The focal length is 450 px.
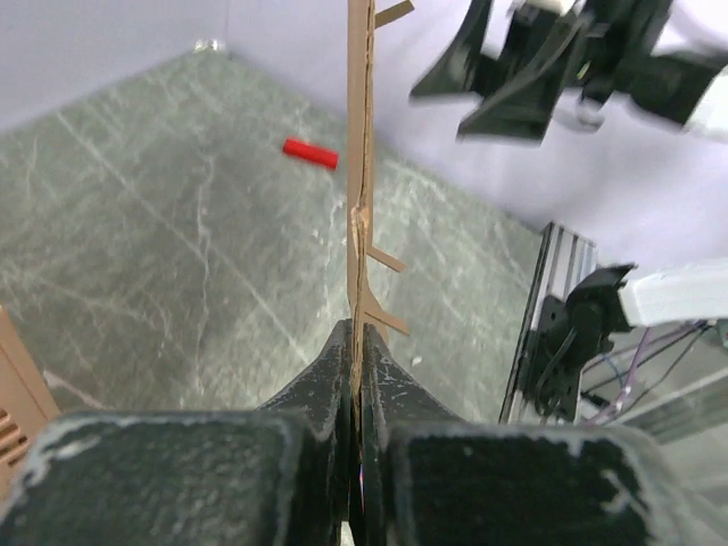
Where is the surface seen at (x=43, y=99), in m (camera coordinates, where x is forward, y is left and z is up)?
(0.593, 0.430, 0.238)

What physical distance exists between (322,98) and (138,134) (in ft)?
1.18

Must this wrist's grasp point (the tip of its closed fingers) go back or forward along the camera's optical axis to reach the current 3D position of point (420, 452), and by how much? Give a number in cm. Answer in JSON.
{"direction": "back", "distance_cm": 11.7}

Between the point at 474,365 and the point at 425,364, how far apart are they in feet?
0.23

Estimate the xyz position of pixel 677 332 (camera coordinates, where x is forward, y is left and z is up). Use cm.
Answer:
(74.1, -52.9, -9.5)

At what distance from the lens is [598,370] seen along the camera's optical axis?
2.349ft

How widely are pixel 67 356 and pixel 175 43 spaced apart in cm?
58.3

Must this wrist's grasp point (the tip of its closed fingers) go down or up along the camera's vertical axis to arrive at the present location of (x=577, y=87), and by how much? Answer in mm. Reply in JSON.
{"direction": "up", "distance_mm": 203}

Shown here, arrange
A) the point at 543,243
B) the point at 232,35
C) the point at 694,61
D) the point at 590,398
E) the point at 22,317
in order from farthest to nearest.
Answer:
1. the point at 232,35
2. the point at 543,243
3. the point at 590,398
4. the point at 22,317
5. the point at 694,61

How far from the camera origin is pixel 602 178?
2.410 feet

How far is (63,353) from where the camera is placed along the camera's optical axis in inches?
16.58

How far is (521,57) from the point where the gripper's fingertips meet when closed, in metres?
0.38

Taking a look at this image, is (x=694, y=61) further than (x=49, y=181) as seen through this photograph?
No

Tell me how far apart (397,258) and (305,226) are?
0.451 feet

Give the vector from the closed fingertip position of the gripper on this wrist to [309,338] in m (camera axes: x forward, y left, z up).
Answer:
(0.366, 0.062, -0.053)

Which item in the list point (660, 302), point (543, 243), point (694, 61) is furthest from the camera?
point (543, 243)

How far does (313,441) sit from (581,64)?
0.47m

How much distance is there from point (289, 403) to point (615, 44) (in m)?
0.47

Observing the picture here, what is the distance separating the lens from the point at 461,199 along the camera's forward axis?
0.77 metres

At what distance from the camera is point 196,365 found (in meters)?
0.46

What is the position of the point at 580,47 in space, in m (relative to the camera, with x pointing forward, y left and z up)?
(0.354, -0.175, 0.184)

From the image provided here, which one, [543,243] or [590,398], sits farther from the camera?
[543,243]

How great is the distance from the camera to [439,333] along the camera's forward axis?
0.58 m

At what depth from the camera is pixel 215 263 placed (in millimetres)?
537

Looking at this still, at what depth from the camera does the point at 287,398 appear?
8.3cm

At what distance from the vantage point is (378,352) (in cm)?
11.1

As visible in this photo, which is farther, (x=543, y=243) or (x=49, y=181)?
(x=543, y=243)
